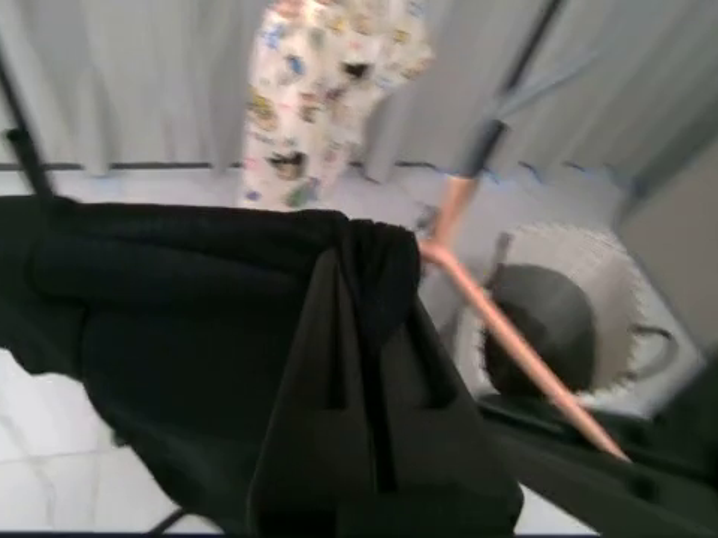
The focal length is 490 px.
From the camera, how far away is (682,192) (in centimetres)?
166.6

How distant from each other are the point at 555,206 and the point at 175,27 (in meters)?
1.428

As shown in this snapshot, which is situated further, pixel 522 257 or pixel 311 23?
pixel 522 257

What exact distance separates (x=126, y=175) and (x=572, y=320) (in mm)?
1376

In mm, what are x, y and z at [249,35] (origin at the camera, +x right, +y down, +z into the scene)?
(-283, -600, 1224)

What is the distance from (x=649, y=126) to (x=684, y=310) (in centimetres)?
63.0

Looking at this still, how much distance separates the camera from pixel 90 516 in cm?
98.3

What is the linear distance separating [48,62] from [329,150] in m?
0.874

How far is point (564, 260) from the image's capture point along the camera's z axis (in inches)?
48.89

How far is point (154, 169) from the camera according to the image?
1547 mm

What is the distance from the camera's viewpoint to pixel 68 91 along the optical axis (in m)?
1.192

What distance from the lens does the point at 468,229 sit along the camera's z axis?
170.3 centimetres

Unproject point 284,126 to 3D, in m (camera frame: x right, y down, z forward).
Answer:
(-0.087, -0.165, 0.559)

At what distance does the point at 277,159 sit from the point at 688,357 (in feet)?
5.039

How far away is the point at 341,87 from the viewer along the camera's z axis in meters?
0.661

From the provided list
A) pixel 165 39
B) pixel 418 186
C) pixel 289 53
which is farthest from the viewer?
pixel 418 186

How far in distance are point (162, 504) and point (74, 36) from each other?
3.650ft

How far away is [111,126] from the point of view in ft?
4.456

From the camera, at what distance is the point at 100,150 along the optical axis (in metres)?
1.367

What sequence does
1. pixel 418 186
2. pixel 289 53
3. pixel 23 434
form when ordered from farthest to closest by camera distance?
pixel 418 186, pixel 23 434, pixel 289 53

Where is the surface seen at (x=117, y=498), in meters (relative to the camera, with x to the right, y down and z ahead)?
(-0.531, 0.506, 1.014)

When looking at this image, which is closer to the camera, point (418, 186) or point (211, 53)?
point (211, 53)

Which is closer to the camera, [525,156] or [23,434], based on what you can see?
[23,434]
